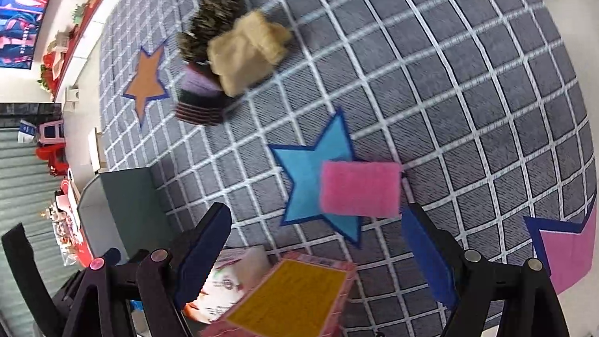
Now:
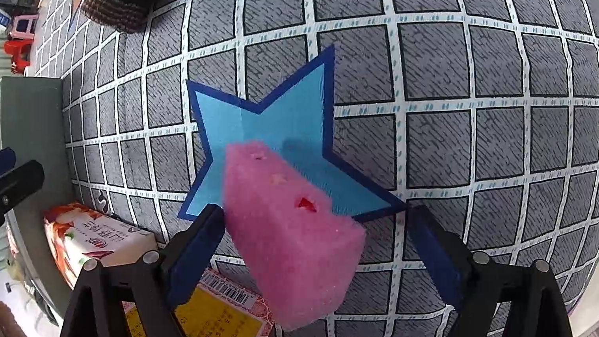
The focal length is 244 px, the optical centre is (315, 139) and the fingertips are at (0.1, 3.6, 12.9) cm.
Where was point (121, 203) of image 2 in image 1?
[233, 236]
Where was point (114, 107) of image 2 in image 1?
[215, 173]
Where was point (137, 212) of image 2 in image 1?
[248, 236]
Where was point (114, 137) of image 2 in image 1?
[219, 193]
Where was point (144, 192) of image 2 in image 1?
[251, 219]
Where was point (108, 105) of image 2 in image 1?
[208, 174]
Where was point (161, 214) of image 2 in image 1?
[267, 229]
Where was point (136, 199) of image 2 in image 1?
[245, 227]
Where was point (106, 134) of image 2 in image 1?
[211, 193]
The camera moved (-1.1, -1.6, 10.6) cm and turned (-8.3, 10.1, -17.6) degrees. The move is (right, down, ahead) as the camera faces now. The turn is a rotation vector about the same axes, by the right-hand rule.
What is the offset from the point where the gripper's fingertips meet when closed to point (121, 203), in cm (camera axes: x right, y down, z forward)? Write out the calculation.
Same point in image 1: (233, 236)
Lens distortion: too large to triangulate
Depth by eye ≈ 14.6 cm
Right of the camera ≈ -15.7 cm
Down from the camera ≈ 5.2 cm
From the fingertips = (right, down, depth) - fingertips = (-15.7, 5.2, 14.6) - (0.1, 3.6, 12.9) = (-15.8, 1.6, 1.7) cm
Is that point where the fingertips would close? no
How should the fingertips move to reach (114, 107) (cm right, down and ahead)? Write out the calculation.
Same point in image 1: (215, 173)
Lens distortion: too large to triangulate
Depth by eye ≈ 13.8 cm
Right of the camera ≈ -15.4 cm
Down from the camera ≈ -2.5 cm
From the fingertips = (right, down, depth) - fingertips = (-15.4, -2.5, 13.8) - (0.1, 3.6, 12.9) = (-15.5, -6.1, 0.9) cm
Is that point where the fingertips would close? no
